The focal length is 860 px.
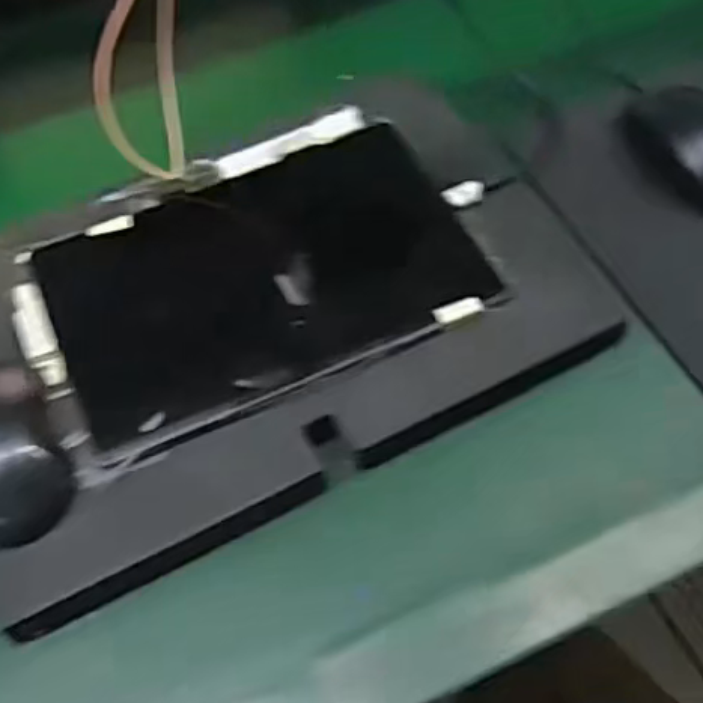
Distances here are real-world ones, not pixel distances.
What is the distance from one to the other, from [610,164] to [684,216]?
0.062 meters

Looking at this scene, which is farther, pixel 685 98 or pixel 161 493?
pixel 685 98

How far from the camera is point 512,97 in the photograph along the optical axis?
63.7 cm

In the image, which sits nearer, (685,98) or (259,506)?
(259,506)

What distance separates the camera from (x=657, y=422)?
557 millimetres

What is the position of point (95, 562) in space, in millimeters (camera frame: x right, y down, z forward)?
(-135, 111, 447)

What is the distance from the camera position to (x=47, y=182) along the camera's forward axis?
29.46 inches

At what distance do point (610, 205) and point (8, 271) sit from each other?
0.397 meters

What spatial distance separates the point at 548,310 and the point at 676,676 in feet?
2.165

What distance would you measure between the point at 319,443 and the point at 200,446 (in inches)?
2.57

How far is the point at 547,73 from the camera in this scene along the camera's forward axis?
62.9cm

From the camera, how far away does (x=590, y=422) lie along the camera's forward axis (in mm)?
567

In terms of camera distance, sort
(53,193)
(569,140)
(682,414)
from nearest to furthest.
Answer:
(682,414)
(569,140)
(53,193)

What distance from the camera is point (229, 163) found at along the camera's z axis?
58.2 centimetres

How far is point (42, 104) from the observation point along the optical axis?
86.2cm

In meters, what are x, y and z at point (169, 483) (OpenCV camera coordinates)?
(-0.098, 0.072, 0.461)

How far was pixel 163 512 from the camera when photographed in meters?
0.457

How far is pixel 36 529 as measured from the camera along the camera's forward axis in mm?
454

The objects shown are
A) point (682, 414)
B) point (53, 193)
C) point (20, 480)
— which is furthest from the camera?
point (53, 193)

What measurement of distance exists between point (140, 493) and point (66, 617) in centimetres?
7.3

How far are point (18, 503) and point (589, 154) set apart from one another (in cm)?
43.2

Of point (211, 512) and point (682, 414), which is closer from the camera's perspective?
point (211, 512)

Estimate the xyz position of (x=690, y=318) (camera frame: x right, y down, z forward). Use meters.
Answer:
(0.222, -0.021, 0.564)
